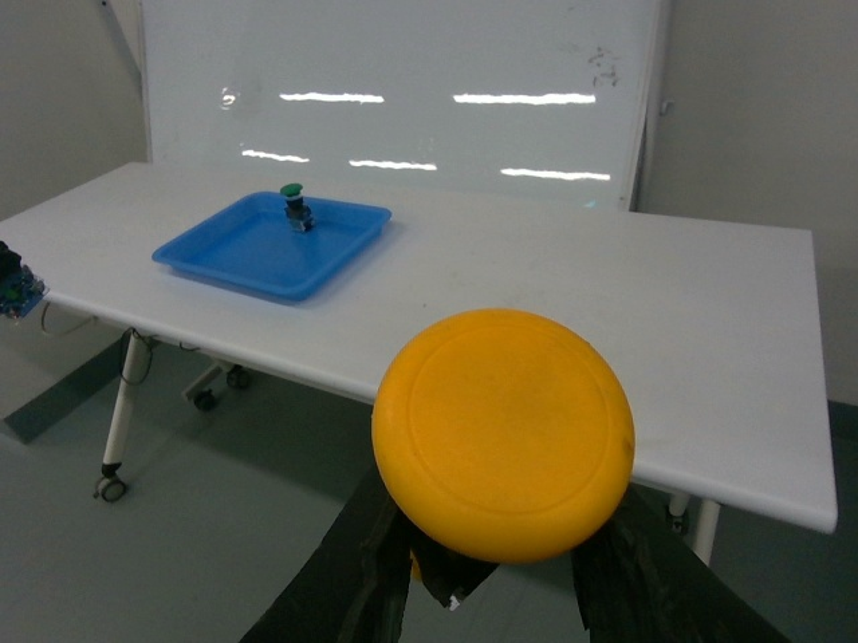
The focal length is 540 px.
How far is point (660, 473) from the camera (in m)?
0.476
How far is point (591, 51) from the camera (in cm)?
82.2
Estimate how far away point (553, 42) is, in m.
0.842
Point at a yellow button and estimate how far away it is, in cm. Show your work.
Location: (502, 432)
Edges: (415, 336), (591, 533)
Size in pixels = sqrt((591 - 415)^2 + (533 - 336)^2) = 264 px
Physical size ≈ 3.7 cm
Depth = focal length * physical size / size in pixels = 540 * 3.7 / 264 = 7.6 cm
